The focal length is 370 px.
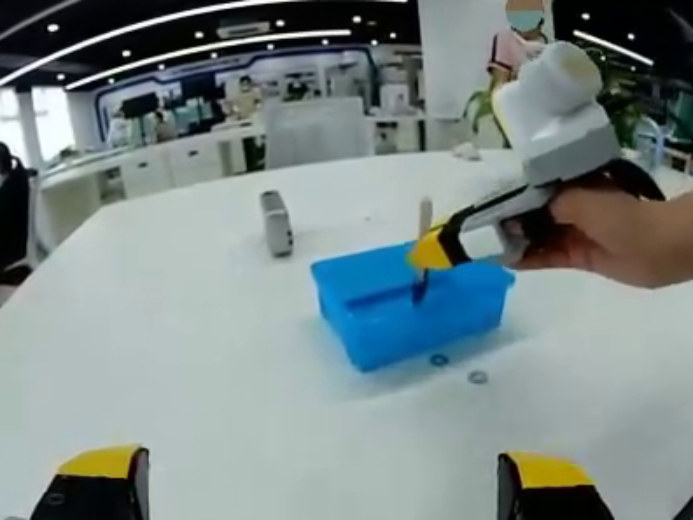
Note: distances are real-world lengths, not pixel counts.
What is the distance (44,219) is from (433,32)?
12.610 ft

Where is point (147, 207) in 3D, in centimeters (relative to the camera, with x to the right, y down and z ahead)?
(-53.7, -14.7, 89.8)

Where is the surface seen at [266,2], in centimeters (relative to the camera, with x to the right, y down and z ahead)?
(-90.4, -309.9, 358.8)

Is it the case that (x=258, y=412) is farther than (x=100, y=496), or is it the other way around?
(x=258, y=412)

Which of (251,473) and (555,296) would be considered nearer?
(251,473)

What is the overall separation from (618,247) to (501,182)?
69.3 cm

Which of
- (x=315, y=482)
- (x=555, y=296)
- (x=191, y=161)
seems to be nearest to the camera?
(x=315, y=482)

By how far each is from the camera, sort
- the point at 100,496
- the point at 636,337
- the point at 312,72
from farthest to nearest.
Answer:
1. the point at 312,72
2. the point at 636,337
3. the point at 100,496

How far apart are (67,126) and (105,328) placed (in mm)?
6037

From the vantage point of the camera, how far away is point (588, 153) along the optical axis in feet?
0.567

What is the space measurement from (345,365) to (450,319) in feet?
0.330

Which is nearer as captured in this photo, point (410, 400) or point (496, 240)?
point (496, 240)

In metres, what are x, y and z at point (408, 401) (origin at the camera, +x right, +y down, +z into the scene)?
(0.049, 0.110, 0.271)

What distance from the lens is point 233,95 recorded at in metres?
4.636

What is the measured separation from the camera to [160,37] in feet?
13.502

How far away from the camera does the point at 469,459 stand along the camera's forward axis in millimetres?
216

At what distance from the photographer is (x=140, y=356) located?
336 mm

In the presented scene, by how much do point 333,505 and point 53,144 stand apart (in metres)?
6.122

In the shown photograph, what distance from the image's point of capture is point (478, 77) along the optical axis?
2718 millimetres

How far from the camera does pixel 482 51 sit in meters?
2.586

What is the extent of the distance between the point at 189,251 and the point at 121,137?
192.90 inches

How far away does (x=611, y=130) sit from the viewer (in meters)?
0.163

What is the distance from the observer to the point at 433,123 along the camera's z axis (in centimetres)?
343.4
